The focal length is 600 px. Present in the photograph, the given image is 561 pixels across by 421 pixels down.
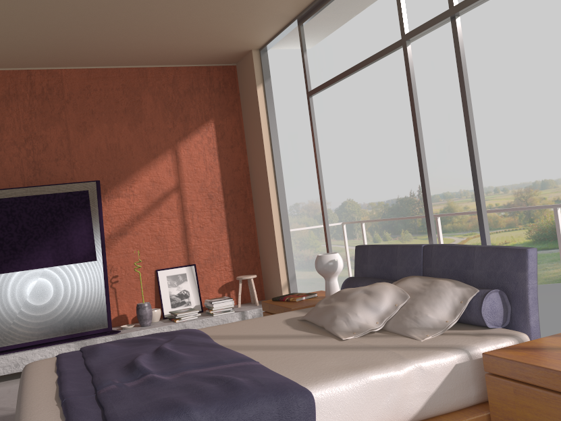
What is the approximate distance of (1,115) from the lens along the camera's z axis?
6.24m

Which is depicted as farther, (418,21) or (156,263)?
(418,21)

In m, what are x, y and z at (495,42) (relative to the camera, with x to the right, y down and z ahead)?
(7.85, -6.13, 21.85)

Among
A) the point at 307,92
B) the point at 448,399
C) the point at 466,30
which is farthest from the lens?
the point at 466,30

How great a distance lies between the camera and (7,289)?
18.9 feet

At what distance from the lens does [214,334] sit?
3720 millimetres

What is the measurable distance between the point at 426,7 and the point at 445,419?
2226 centimetres

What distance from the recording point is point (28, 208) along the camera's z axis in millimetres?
5921

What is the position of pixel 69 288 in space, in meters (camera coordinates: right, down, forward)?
(-2.11, 0.77, 5.97)

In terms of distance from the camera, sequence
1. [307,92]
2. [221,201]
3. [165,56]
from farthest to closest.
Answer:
[221,201] → [165,56] → [307,92]

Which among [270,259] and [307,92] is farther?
[270,259]

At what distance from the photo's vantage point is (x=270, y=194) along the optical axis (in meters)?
6.73

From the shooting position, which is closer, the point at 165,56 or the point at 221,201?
the point at 165,56

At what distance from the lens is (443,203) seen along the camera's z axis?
2254 cm

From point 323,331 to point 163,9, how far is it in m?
3.28

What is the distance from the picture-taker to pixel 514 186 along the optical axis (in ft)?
71.5

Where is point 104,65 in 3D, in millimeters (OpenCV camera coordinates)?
(-1963, -1617, 6618)

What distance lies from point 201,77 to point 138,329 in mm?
3001

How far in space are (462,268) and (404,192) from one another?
65.6 ft

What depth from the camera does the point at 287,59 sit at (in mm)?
24154

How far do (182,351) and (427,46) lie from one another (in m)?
21.4

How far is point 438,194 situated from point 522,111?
4202 mm

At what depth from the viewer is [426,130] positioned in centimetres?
2264
